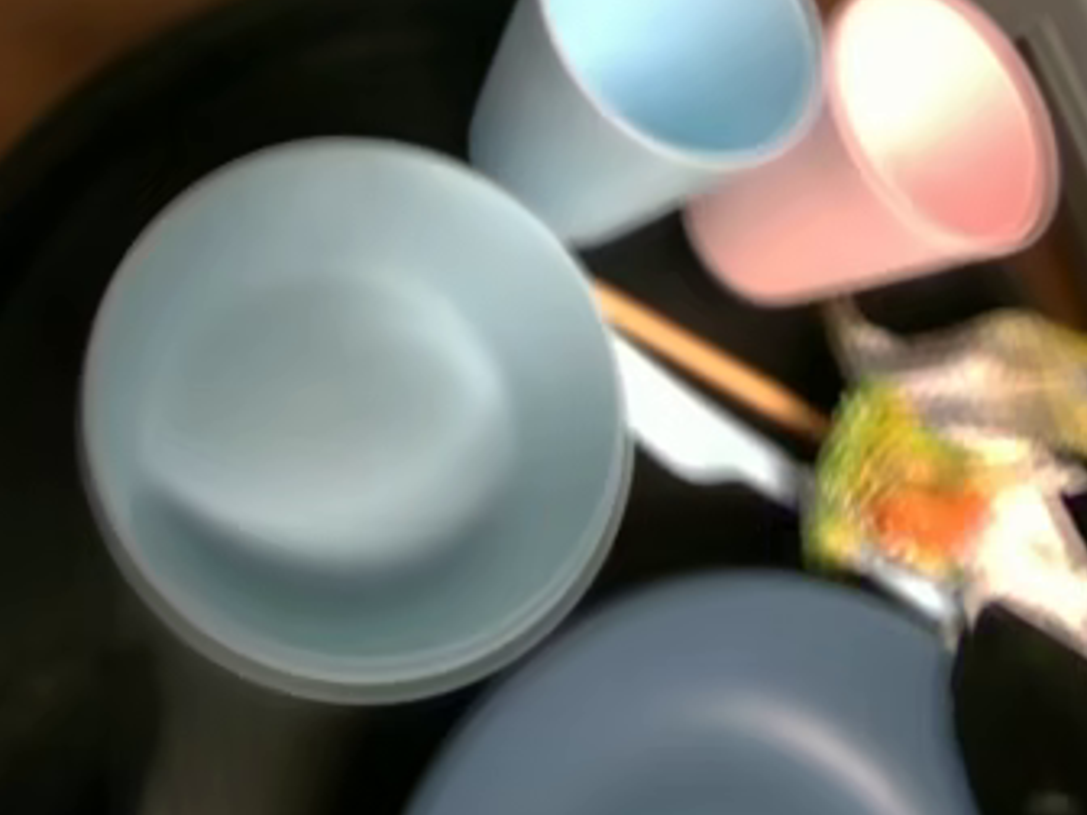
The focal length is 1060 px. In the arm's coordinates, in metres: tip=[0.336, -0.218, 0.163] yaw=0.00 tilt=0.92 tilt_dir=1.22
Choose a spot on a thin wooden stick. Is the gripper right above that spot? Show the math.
Thin wooden stick: pixel (739, 383)
Spot straight below the gripper: (279, 684)
Offset right in the picture ≈ 0.135 m
Offset up in the picture ≈ 0.088 m
Picture right, in the arm's axes = (cos(yaw), sin(yaw)) = (cos(0.00), sin(0.00)) = (1.000, 0.000)
Picture up, in the arm's axes = (-sin(yaw), cos(yaw)) = (0.000, 1.000)
Move = offset right × picture right + offset up × picture up = 0.135 × (1.000, 0.000) + 0.088 × (0.000, 1.000) = (0.135, 0.088) m
Goal = tip + move = (0.336, -0.218) + (0.135, 0.088) = (0.471, -0.130) m
Distance to move = √(0.135² + 0.088²) = 0.161 m
Lined up (within 0.02 m)? 0.161 ≥ 0.02, so no
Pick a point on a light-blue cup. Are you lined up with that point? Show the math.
Light-blue cup: pixel (655, 76)
Spot straight below the gripper: (279, 684)
Offset right in the picture ≈ 0.089 m
Offset up in the picture ≈ 0.163 m
Picture right, in the arm's axes = (cos(yaw), sin(yaw)) = (cos(0.00), sin(0.00)) = (1.000, 0.000)
Picture up, in the arm's axes = (-sin(yaw), cos(yaw)) = (0.000, 1.000)
Move = offset right × picture right + offset up × picture up = 0.089 × (1.000, 0.000) + 0.163 × (0.000, 1.000) = (0.089, 0.163) m
Goal = tip + move = (0.336, -0.218) + (0.089, 0.163) = (0.425, -0.055) m
Distance to move = √(0.089² + 0.163²) = 0.186 m
Lined up (within 0.02 m)? 0.186 ≥ 0.02, so no
